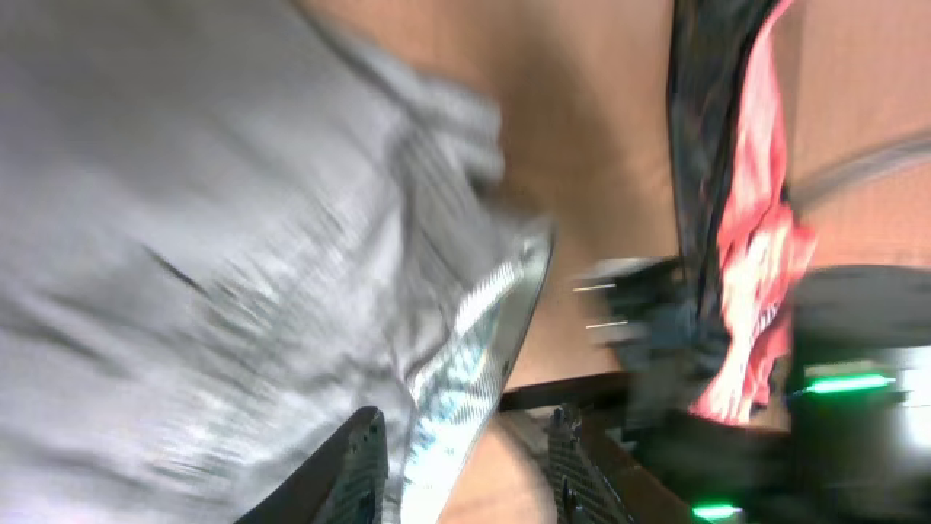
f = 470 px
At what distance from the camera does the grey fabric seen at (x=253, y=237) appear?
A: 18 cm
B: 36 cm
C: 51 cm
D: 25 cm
D

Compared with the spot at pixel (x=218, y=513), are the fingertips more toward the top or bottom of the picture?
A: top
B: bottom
A

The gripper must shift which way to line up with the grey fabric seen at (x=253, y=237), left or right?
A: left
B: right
A

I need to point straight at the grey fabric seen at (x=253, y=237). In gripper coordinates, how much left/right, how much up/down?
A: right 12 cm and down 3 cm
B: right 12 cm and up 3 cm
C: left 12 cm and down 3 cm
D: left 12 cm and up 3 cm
C

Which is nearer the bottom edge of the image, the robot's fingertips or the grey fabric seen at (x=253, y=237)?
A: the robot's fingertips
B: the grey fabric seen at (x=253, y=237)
A

